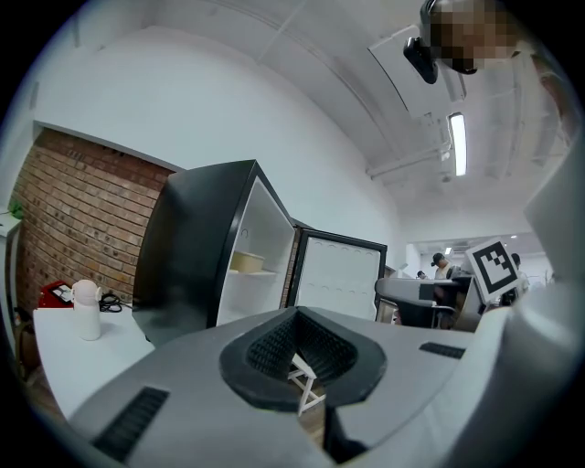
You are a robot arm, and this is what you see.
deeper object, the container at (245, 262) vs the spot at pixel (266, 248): spot at pixel (266, 248)
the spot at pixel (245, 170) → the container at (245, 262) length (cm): 21
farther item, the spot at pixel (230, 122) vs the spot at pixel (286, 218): spot at pixel (230, 122)
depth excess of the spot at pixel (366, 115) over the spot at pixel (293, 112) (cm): 24
